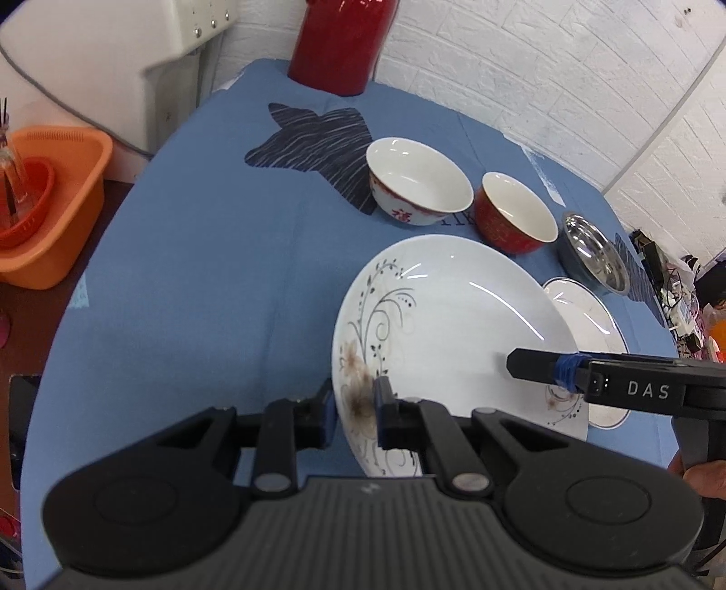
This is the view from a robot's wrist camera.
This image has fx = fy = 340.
(1) please estimate depth for the spot at (456, 184)
I need it in metres.
Solution: 0.343 m.
(2) Hey, which is nearer the camera, the spot at (520, 191) or the spot at (165, 145)?
Solution: The spot at (165, 145).
(3) What distance separates the spot at (419, 325) from the camera in metres?
Solution: 0.202 m.
(4) From where this photo was taken, how far away is the spot at (522, 459) in metres?
Solution: 0.065 m.
